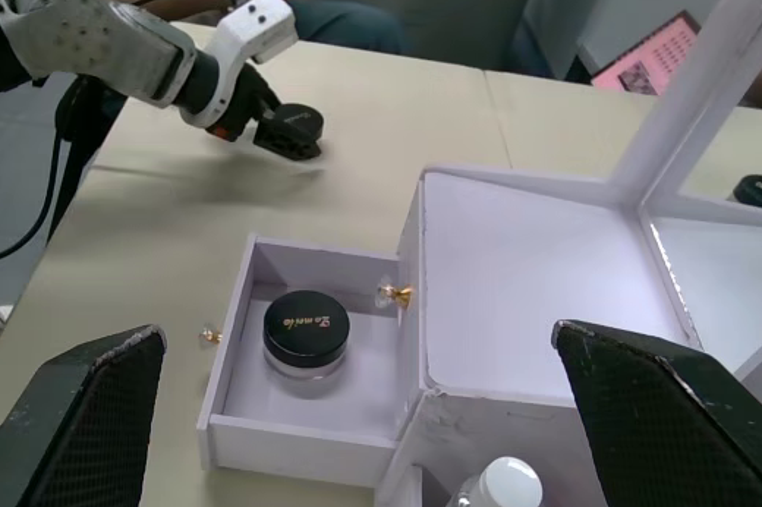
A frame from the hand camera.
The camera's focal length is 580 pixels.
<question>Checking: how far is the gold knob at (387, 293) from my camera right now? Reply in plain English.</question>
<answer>From where the picture was taken, the gold knob at (387, 293) is about 29.8 centimeters away.</answer>
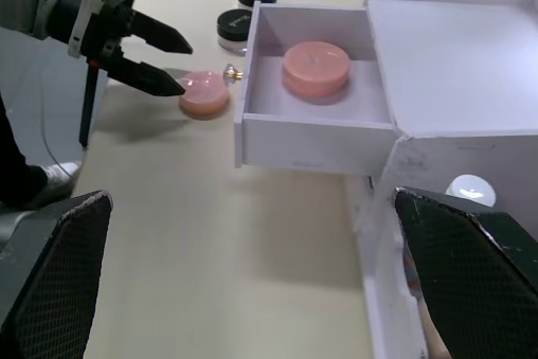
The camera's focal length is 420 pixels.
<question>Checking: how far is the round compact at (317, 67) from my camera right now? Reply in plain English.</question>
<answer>From where the picture was taken, the round compact at (317, 67) is about 31.7 centimeters away.</answer>
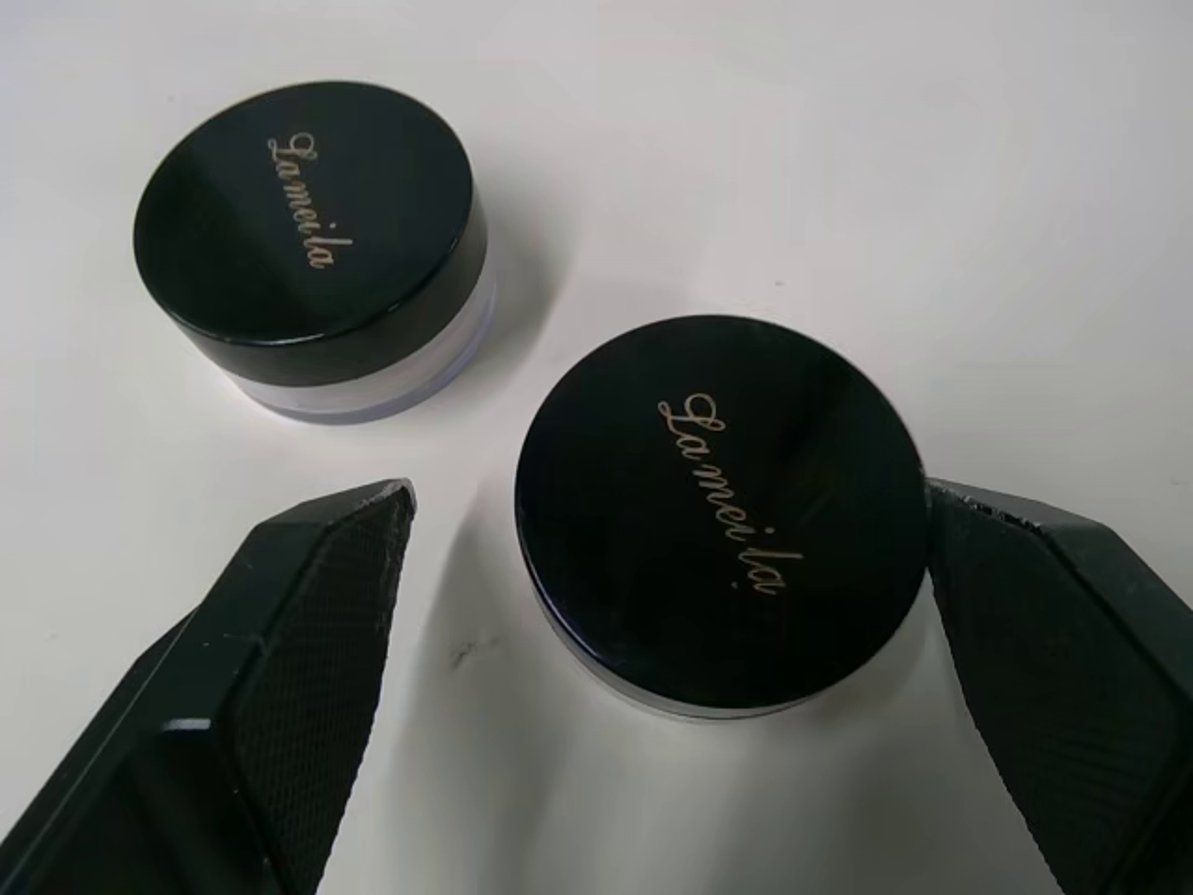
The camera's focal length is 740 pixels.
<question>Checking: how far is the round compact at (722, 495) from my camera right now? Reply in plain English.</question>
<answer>From where the picture was taken, the round compact at (722, 495) is about 8.8 centimeters away.</answer>
